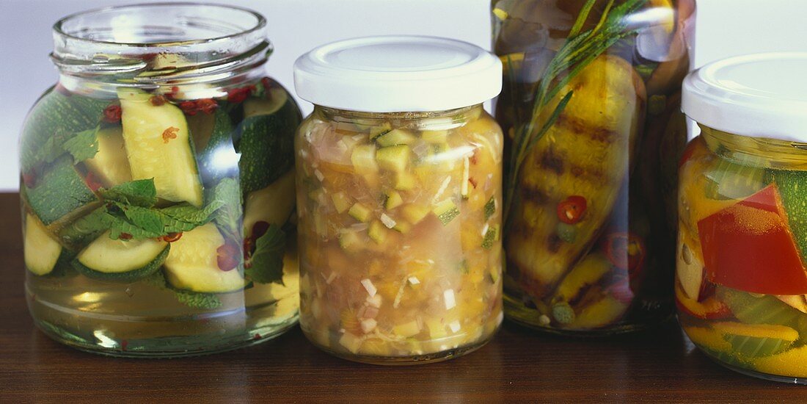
I'm wondering whether the cucumber slice @ 160,147 is less wide than 50 mm. Return a boolean.
true

I'm wondering whether the jar with white lid @ 398,199 is less wide than 45 mm. Return a boolean.
false

the depth at the white metal lid @ 397,74? Give it in mm.
518

